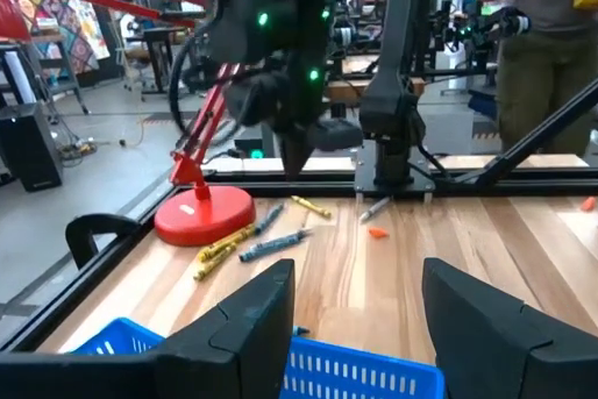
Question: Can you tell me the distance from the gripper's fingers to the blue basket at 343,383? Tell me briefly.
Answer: Looks like 208 mm.

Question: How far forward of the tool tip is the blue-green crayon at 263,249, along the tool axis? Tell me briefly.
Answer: The blue-green crayon at 263,249: 352 mm.

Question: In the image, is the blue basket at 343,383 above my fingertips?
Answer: No.

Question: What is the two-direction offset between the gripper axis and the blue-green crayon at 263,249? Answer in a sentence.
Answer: Move the gripper 95 mm left and 159 mm down.

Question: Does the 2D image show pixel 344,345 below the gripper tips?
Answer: Yes.

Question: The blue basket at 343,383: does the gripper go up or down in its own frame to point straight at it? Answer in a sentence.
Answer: To aim directly at the blue basket at 343,383, the end effector must shift, in its own frame, down.

